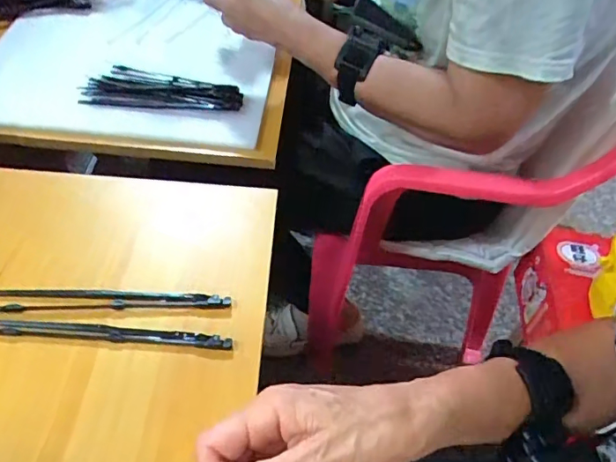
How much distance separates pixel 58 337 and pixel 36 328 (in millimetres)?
19

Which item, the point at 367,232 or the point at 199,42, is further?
the point at 199,42

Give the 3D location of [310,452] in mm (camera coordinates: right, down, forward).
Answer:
(1, 110, 246)

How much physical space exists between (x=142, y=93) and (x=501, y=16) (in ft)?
1.354

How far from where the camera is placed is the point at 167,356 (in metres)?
0.369

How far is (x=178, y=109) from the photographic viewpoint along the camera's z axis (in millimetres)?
591

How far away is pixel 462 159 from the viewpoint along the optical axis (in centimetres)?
59.6

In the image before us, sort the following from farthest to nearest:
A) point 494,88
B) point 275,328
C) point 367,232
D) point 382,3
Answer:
point 275,328
point 367,232
point 382,3
point 494,88

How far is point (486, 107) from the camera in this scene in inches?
19.87

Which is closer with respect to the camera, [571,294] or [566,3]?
[566,3]

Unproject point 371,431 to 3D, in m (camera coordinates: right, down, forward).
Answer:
(0.033, 0.103, 0.254)

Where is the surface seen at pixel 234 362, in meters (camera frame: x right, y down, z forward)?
(-0.054, 0.098, 0.367)

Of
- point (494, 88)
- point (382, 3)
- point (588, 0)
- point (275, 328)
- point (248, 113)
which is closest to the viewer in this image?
point (588, 0)

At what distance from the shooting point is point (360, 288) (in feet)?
3.475

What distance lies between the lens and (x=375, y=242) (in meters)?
0.693

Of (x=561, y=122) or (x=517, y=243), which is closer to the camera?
(x=561, y=122)

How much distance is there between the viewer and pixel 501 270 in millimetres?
703

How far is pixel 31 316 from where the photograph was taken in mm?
375

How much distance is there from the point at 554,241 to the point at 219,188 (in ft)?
1.481

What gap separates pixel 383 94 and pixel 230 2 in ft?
0.682

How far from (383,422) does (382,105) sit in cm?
36.3

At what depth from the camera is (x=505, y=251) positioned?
2.225 feet

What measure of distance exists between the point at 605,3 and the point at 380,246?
38.7cm
